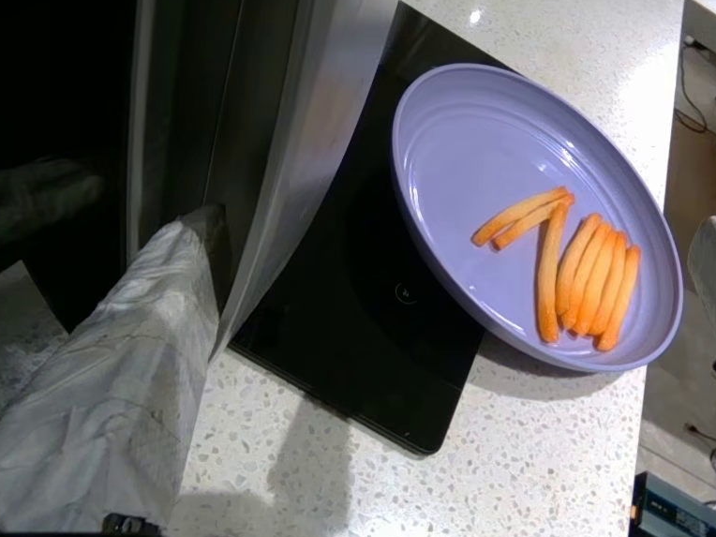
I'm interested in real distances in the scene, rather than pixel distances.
Q1. need distance pixel (499, 224) to pixel (515, 33)
A1. 25.2 cm or so.

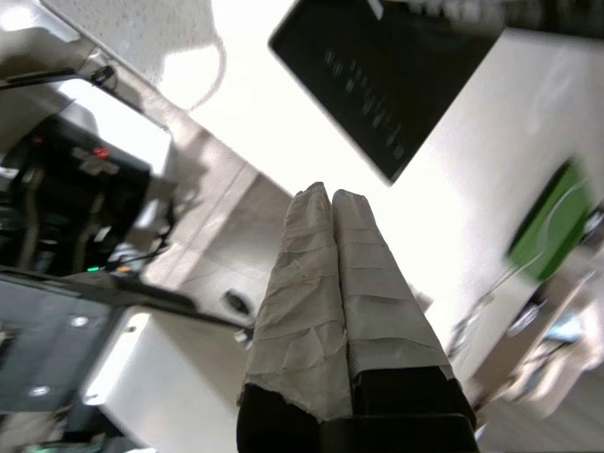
Q2. need distance pixel (221, 218) to pixel (215, 330)
A2. 92.9 cm or so.

